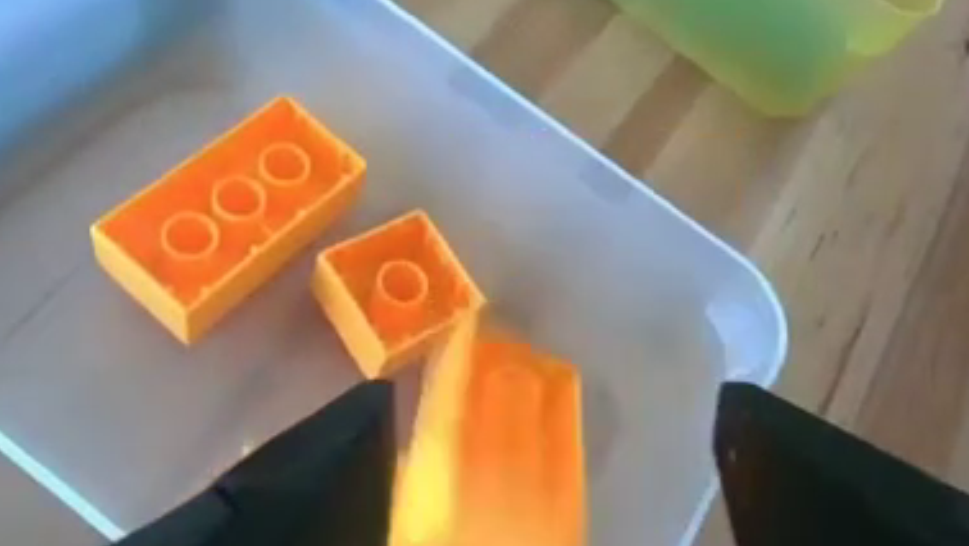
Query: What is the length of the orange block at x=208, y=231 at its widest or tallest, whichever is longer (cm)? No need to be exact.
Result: 6cm
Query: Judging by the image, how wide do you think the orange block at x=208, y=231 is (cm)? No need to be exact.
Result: 3cm
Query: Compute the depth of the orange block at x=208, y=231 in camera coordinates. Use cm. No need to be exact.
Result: 20cm
